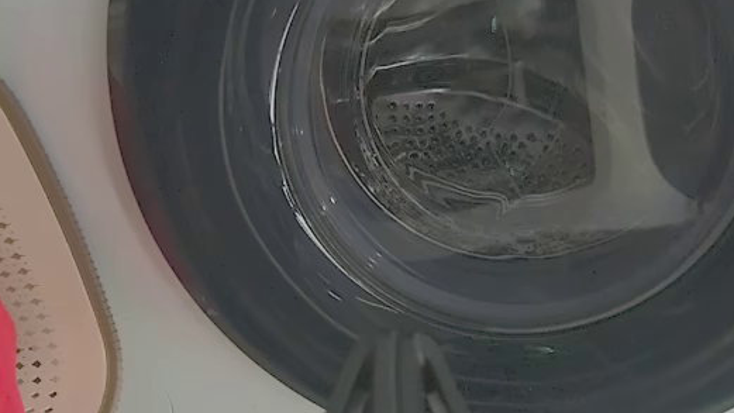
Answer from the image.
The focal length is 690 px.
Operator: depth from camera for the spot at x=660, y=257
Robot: 44.1 cm.
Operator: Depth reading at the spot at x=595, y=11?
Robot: About 40.7 cm from the camera.
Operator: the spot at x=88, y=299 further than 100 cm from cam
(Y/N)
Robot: N.
